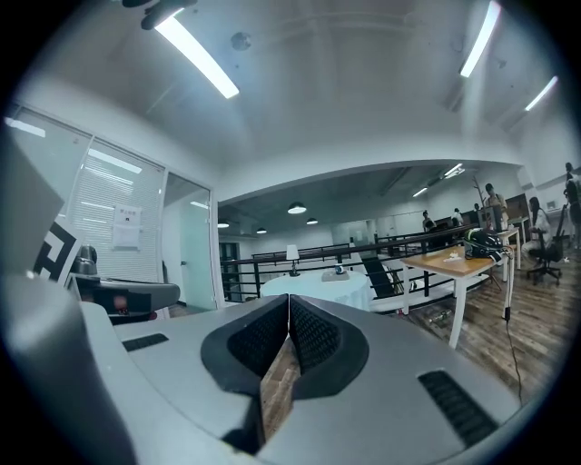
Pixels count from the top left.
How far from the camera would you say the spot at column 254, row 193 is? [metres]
Approx. 2.31 metres.
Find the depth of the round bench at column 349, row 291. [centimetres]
Approx. 83 centimetres.
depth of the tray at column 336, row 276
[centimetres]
Approx. 114 centimetres.
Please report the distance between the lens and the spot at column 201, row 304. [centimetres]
Approx. 205 centimetres.
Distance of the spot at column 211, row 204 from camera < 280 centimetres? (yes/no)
Yes.
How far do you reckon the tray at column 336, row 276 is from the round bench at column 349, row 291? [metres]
Approx. 0.30 metres.
